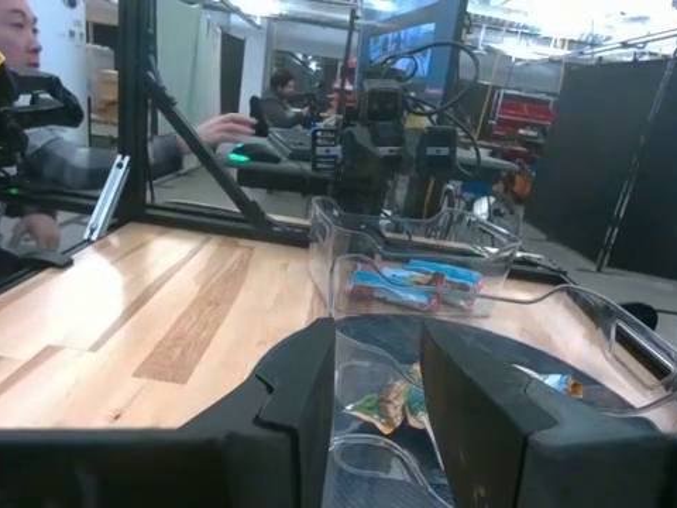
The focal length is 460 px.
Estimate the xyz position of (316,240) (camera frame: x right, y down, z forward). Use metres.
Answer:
(-0.031, -0.019, 0.647)

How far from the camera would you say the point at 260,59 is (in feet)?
15.17

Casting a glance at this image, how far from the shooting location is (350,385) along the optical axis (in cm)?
39.9

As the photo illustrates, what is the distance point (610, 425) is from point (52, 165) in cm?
92.9

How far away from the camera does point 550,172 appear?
4.79 meters

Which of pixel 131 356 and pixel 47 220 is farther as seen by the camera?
pixel 47 220

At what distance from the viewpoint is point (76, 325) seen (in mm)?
445

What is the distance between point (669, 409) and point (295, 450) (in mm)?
541

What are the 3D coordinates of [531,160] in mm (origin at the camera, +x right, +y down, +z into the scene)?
(2109, -1027, 5029)

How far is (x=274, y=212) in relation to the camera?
2.873 feet

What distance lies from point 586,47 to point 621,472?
5514 mm

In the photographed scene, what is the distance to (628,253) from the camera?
3.96 m

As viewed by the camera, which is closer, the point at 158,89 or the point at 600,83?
the point at 158,89

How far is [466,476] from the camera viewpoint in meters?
0.08

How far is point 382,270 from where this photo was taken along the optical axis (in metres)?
0.57

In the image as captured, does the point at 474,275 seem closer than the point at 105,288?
No

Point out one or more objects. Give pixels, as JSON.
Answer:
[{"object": "person", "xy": [9, 34]}]

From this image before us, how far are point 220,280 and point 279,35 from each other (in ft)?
14.88
